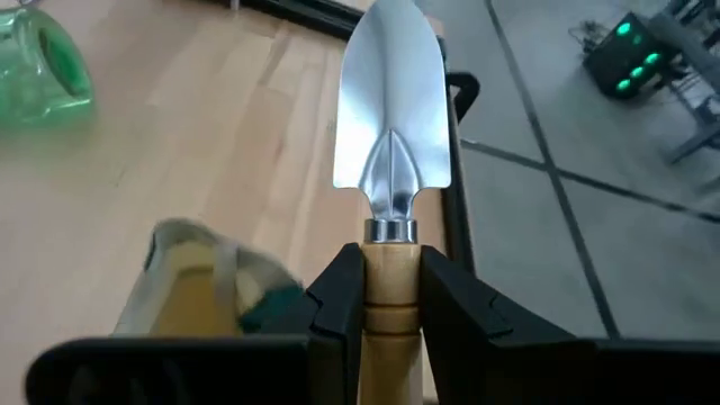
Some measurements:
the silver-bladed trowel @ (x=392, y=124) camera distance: 0.105 m
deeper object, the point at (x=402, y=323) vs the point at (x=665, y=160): the point at (x=665, y=160)
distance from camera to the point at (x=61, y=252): 0.269 m
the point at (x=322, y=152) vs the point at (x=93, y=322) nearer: the point at (x=93, y=322)
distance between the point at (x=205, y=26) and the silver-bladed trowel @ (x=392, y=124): 0.476 m
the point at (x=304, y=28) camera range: 0.550 m
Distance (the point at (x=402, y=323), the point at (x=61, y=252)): 0.291 m
